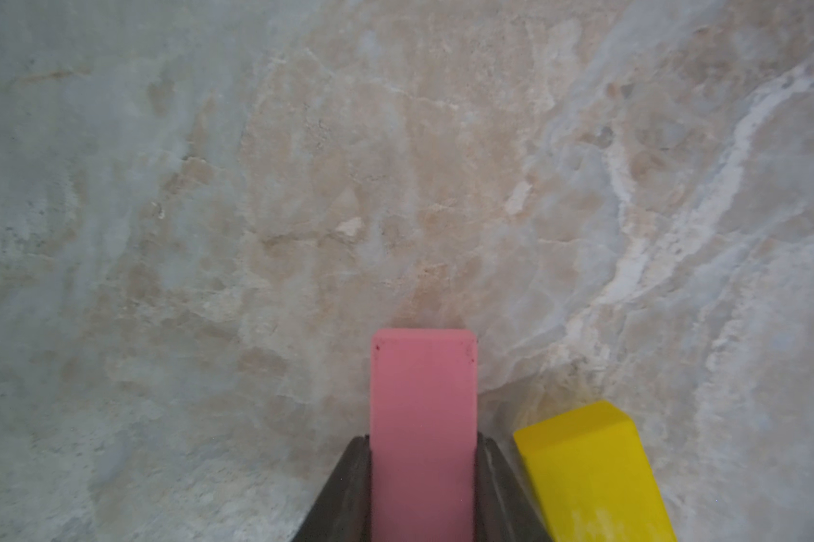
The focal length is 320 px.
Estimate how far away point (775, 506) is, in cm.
9.3
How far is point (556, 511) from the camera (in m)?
0.084
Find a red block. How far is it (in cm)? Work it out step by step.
Location: (425, 370)
Edge pixels: (370, 435), (476, 435)
Apparent size = 476 - 370 = 106 px
Physical size: about 2.7 cm
Distance from the camera = focal length * physical size / apparent size = 320 * 2.7 / 106 = 8.2 cm
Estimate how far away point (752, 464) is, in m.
0.093
